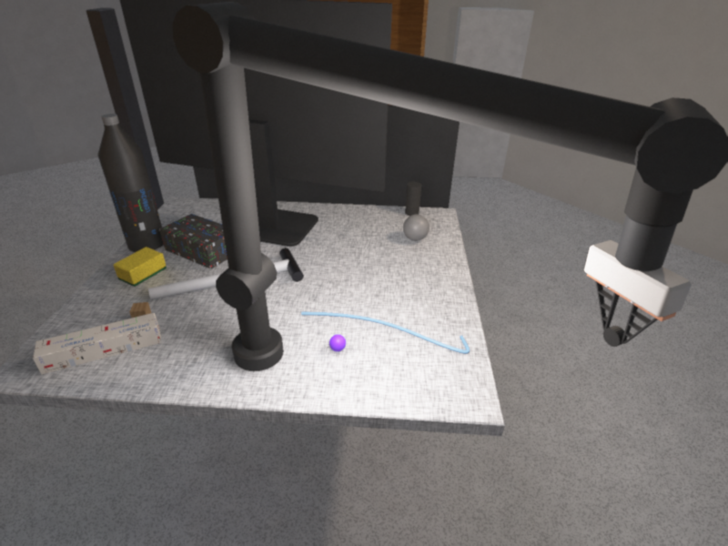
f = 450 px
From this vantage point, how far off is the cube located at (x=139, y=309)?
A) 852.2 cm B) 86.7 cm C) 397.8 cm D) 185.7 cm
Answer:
B
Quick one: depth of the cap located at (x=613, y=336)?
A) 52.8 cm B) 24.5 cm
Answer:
A
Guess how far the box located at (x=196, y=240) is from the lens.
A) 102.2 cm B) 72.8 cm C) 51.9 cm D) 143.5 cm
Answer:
A
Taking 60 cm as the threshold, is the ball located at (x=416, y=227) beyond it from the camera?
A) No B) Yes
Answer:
B
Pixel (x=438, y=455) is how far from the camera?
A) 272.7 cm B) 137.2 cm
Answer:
B
